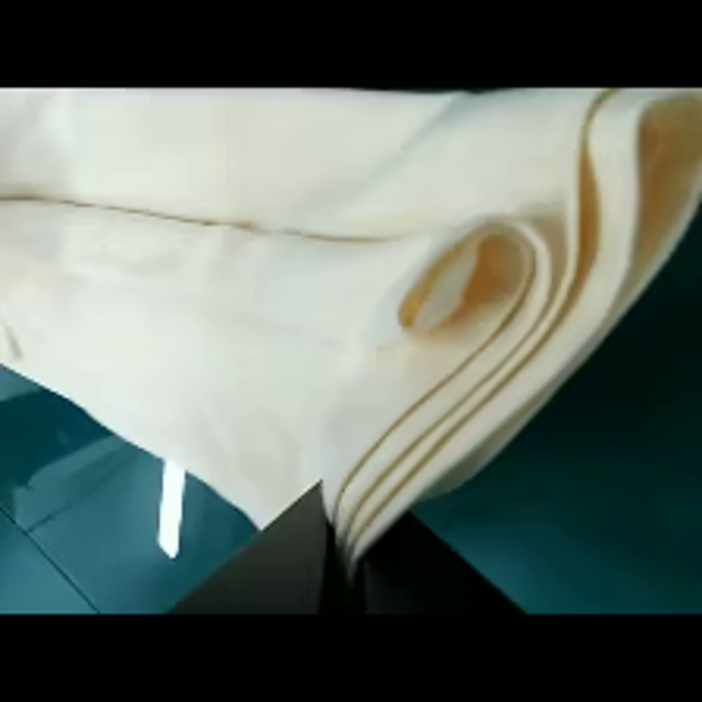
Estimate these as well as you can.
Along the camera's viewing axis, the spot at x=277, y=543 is 128 millimetres out.
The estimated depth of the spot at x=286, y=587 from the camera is 112 millimetres.
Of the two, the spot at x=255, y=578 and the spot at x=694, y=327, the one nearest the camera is the spot at x=255, y=578.
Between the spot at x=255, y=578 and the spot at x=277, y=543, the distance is 14 millimetres.
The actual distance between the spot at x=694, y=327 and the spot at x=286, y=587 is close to 130 millimetres.
